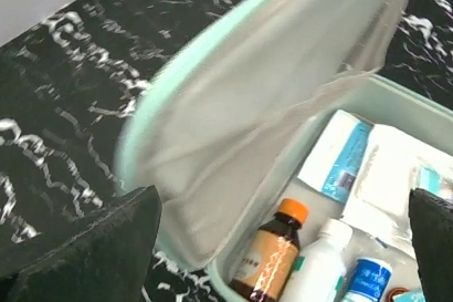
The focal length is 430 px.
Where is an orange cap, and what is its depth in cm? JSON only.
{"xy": [293, 208], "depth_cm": 40.7}
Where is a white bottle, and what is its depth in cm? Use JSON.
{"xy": [318, 278], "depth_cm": 37.3}
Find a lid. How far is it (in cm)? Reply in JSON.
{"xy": [340, 232], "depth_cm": 39.9}
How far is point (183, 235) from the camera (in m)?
0.237
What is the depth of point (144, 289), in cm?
41.2
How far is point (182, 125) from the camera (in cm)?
16.2
